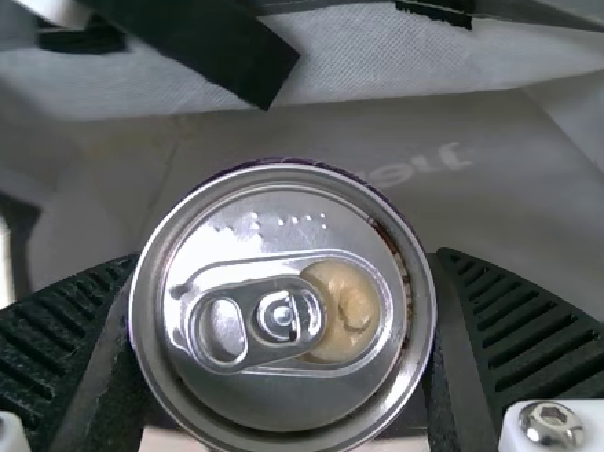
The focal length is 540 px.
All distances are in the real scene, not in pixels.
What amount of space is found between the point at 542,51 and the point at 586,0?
29mm

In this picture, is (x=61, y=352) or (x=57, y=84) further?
(x=57, y=84)

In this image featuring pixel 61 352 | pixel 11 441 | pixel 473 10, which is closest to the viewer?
pixel 11 441

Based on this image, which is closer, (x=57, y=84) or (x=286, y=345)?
(x=286, y=345)

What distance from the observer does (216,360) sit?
0.313ft

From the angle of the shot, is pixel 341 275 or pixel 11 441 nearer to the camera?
pixel 11 441

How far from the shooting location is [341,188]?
0.097 m

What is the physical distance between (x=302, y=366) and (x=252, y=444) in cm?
1.6

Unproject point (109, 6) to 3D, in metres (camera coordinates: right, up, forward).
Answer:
(-0.050, 0.057, 0.143)

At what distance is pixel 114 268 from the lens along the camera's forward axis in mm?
109

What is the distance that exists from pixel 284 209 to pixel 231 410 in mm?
37

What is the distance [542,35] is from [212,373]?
14.8 centimetres

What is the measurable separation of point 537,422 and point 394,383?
3.6 cm

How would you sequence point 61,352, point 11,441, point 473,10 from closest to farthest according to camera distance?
point 11,441 → point 61,352 → point 473,10

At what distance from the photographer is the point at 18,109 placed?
0.604ft

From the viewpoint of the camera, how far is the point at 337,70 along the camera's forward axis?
0.190m

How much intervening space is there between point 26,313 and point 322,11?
0.131 meters

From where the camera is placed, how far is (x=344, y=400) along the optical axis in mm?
96

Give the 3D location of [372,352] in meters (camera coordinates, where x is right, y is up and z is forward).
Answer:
(0.013, -0.023, 0.096)

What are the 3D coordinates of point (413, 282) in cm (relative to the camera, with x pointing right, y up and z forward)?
(2.0, -1.0, 9.8)

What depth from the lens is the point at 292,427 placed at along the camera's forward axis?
97 millimetres

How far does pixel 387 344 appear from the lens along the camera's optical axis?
95 mm

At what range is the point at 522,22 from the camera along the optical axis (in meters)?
0.161
